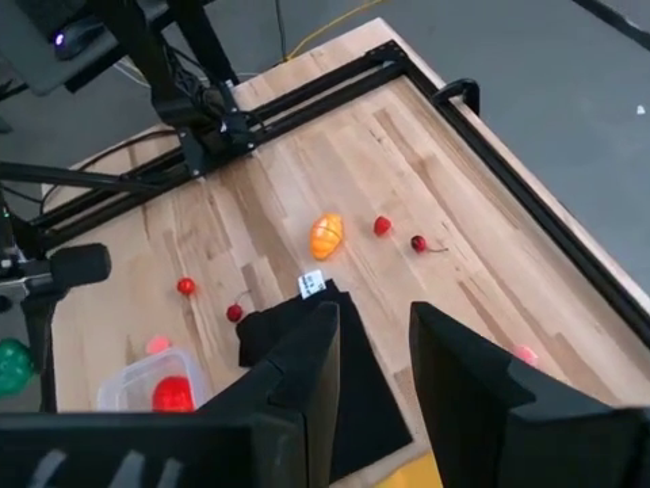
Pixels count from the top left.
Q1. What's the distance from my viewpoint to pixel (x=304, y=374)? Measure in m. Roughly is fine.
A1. 0.07 m.

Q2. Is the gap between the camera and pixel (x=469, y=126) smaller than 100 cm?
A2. Yes.

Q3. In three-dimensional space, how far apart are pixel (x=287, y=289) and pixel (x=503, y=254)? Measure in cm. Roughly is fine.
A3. 30 cm.

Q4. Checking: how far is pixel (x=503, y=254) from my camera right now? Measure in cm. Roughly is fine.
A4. 59 cm.

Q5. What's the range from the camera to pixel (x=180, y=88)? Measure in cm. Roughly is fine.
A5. 67 cm.

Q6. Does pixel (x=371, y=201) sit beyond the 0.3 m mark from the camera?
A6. Yes.

